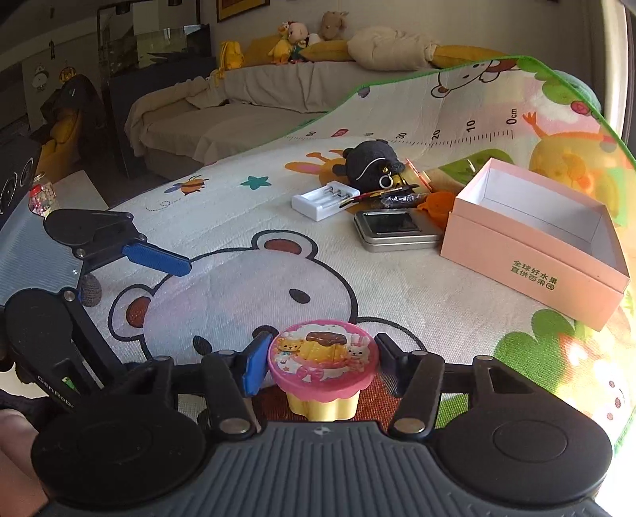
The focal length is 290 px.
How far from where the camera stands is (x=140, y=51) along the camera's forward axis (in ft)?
6.788

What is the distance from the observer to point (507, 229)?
0.223 meters

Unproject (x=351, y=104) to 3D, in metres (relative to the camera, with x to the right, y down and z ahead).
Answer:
(0.097, -0.518, 0.837)

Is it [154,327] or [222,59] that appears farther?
[222,59]

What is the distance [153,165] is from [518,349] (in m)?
2.149

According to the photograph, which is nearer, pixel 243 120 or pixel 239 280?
pixel 239 280

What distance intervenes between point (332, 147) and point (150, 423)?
22.32 inches

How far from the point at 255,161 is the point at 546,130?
1.748ft

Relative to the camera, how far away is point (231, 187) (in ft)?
1.338

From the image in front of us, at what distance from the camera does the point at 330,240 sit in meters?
0.308

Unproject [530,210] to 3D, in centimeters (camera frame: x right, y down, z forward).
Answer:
(29.9, -8.3, 34.2)

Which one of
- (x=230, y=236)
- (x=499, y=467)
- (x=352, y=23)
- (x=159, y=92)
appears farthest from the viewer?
(x=159, y=92)

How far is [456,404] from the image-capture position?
0.163 meters

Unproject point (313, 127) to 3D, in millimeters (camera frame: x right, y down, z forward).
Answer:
(-24, -442, 863)

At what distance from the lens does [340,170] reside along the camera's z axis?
38.4cm

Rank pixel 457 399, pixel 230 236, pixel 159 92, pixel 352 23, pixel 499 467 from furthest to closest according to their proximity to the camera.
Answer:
pixel 159 92
pixel 352 23
pixel 230 236
pixel 457 399
pixel 499 467

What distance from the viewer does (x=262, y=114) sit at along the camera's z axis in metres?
1.338

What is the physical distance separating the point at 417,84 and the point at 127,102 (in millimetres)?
2047

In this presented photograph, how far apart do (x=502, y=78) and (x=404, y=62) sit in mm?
633

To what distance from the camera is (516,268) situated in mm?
231

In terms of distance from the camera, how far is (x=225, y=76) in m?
1.743

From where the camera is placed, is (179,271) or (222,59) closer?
(179,271)

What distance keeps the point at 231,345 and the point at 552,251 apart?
0.274m
